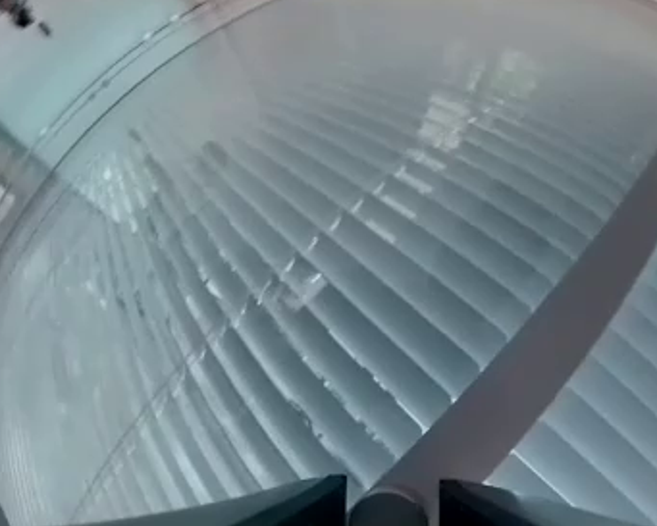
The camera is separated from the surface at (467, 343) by 14.1 cm.
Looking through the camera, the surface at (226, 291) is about 23.0 cm away.
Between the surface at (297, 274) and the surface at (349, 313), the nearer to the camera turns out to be the surface at (349, 313).
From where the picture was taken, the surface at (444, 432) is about 9.2 cm away.
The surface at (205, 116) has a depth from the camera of 43.4 cm.
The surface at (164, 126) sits 49.0 cm from the camera.
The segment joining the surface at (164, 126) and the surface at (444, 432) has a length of 59.7 cm.
